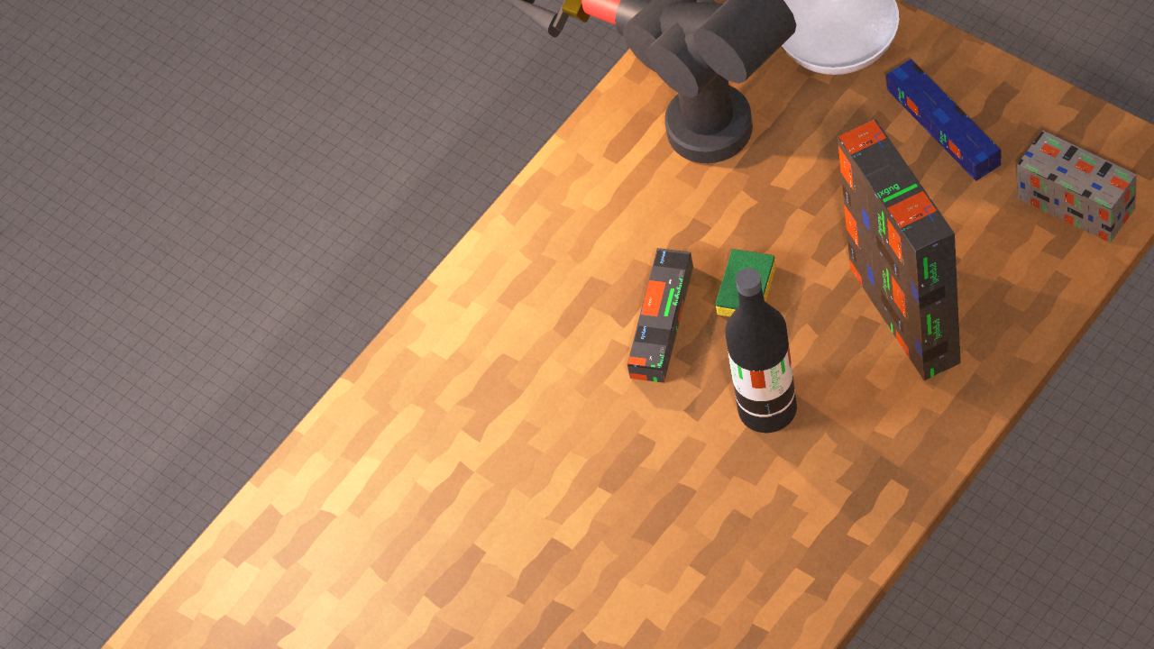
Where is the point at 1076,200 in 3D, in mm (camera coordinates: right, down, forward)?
(647, -161, 3990)

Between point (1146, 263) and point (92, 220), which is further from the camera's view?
point (92, 220)

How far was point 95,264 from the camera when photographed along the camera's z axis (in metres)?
5.073

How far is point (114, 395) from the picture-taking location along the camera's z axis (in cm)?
492.8

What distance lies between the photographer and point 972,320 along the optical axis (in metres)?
3.984

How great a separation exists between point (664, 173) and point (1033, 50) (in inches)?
44.04

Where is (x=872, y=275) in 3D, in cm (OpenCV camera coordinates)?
(37.9, -6.3, 395.3)

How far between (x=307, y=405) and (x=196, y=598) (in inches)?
38.90

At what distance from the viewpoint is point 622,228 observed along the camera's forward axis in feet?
13.559

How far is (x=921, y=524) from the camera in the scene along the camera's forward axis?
3.833 m

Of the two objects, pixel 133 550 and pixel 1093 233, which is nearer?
pixel 1093 233

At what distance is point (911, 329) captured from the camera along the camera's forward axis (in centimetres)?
388.4

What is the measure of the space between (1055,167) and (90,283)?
1.772 metres

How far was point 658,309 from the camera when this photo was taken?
401.2cm

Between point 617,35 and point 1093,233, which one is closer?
point 1093,233

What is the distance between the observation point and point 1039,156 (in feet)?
13.163

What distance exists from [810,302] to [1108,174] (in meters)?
0.418

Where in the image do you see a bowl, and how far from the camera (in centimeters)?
(840,33), 425.8 centimeters
